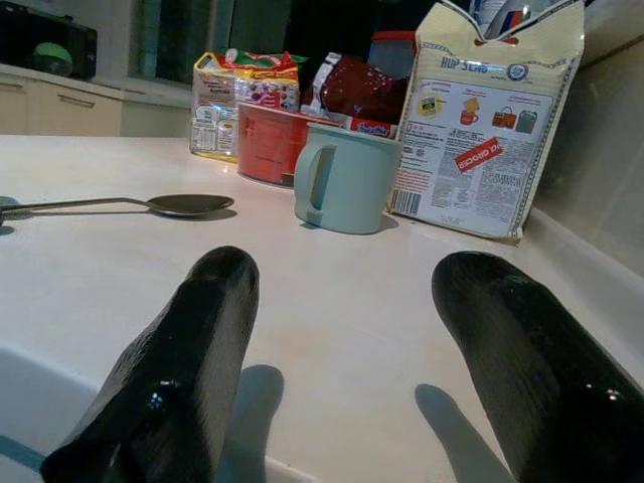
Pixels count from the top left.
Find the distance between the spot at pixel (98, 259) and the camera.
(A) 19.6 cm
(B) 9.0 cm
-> A
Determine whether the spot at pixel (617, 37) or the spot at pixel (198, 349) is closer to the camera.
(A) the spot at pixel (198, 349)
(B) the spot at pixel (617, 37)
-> A
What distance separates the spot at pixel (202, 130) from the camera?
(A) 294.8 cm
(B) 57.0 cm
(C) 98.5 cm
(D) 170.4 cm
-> B
